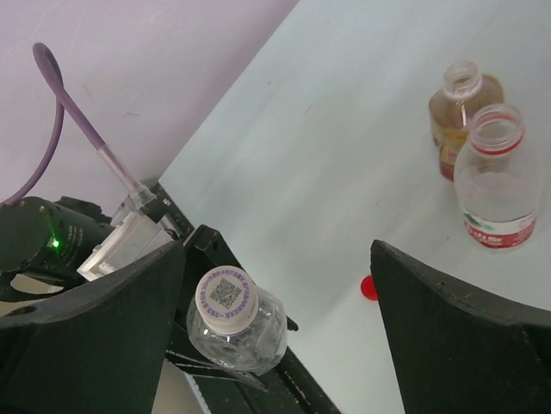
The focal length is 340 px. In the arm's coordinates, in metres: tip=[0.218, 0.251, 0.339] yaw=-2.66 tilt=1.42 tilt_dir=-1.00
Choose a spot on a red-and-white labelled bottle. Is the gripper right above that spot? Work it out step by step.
Red-and-white labelled bottle: at (495, 181)
Spot straight below the gripper: (420, 339)
Error right in the picture: about 0.104 m
Error up in the picture: about 0.080 m
Picture right, in the arm's axes = (cos(yaw), sin(yaw)) = (cos(-2.66), sin(-2.66)) = (-0.886, -0.463)
Picture up, in the arm's axes = (-sin(yaw), cos(yaw)) = (0.463, -0.886)
Move = error right * picture right + error up * picture up = 0.104 * (-0.886, -0.463) + 0.080 * (0.463, -0.886) = (-0.055, -0.119) m
Goal = tip + move = (0.218, 0.251) + (-0.055, -0.119) = (0.163, 0.132) m
Length of the move = sqrt((-0.055)^2 + (-0.119)^2) = 0.131 m
Lined up (within 0.02 m)? 0.131 >= 0.02, so no
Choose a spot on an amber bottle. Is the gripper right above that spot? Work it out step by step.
Amber bottle: at (460, 109)
Spot straight below the gripper: (420, 339)
Error right in the picture: about 0.100 m
Error up in the picture: about 0.172 m
Picture right, in the arm's axes = (cos(yaw), sin(yaw)) = (cos(-2.66), sin(-2.66)) = (-0.886, -0.463)
Picture up, in the arm's axes = (-sin(yaw), cos(yaw)) = (0.463, -0.886)
Move = error right * picture right + error up * picture up = 0.100 * (-0.886, -0.463) + 0.172 * (0.463, -0.886) = (-0.009, -0.199) m
Goal = tip + move = (0.218, 0.251) + (-0.009, -0.199) = (0.209, 0.052) m
Length of the move = sqrt((-0.009)^2 + (-0.199)^2) = 0.199 m
Lined up (within 0.02 m)? 0.199 >= 0.02, so no
